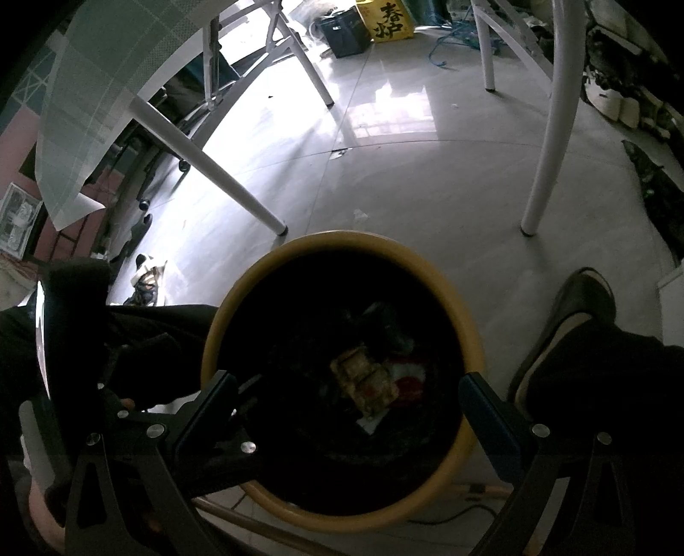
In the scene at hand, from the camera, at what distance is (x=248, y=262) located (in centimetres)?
56.2

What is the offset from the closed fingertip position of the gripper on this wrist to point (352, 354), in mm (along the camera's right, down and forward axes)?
(2, 41, 223)

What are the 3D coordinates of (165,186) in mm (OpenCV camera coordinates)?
(-936, -561, 1009)

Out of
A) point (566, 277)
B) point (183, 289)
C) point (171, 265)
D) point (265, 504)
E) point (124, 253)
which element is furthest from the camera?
point (124, 253)

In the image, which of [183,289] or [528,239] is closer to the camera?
[528,239]

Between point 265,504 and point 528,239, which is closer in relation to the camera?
point 265,504

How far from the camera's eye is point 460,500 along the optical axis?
0.844 ft

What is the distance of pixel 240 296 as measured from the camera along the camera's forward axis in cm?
22.3

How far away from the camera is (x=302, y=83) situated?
2.677 feet

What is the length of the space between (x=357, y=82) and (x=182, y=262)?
820 mm

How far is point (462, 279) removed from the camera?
38.0 centimetres

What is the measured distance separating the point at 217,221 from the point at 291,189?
0.855 ft

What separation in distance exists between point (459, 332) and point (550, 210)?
0.39 meters

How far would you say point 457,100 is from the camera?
49.8 centimetres

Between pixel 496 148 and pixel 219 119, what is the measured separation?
53.1cm

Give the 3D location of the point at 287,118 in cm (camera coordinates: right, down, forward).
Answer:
(-21.0, -60.4, 72.8)

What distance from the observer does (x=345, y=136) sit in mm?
584

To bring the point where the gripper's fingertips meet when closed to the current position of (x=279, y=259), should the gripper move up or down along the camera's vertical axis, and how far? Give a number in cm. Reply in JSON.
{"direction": "up", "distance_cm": 6.8}

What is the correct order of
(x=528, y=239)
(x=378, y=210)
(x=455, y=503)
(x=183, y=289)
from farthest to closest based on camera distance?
(x=183, y=289) > (x=378, y=210) > (x=528, y=239) > (x=455, y=503)

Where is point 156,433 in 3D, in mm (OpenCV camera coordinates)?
(-65, 46, 62)

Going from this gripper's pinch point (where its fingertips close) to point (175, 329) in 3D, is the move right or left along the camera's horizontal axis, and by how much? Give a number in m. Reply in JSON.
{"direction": "left", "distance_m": 0.216}

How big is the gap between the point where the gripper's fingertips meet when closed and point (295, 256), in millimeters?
119

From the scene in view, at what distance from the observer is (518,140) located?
40.7 centimetres

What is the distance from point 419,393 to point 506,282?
212 mm

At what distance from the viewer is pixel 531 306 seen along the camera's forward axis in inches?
12.86

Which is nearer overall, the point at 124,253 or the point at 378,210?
the point at 378,210

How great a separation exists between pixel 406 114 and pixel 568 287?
541mm
